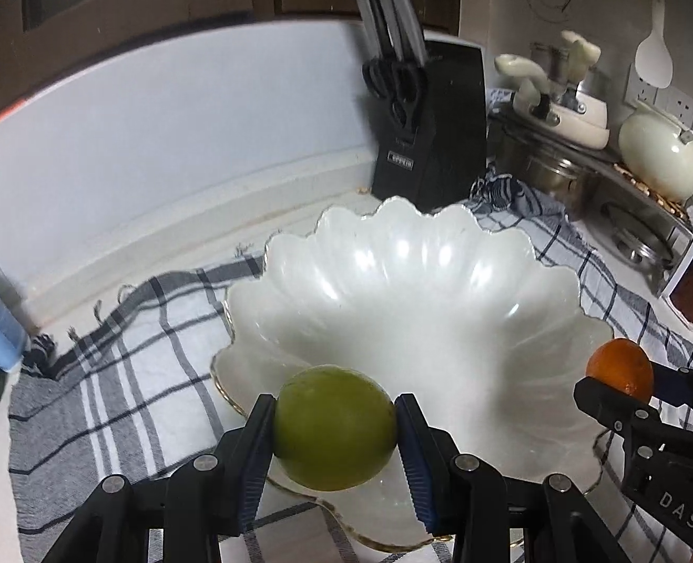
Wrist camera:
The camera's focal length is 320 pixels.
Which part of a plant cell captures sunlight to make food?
The chloroplast

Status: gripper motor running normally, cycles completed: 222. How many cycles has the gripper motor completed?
The gripper motor has completed 222 cycles.

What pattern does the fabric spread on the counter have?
A plaid check pattern

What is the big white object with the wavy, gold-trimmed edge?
It is a large scalloped bowl.

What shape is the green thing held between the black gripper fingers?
Round, like a ball

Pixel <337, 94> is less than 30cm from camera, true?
No

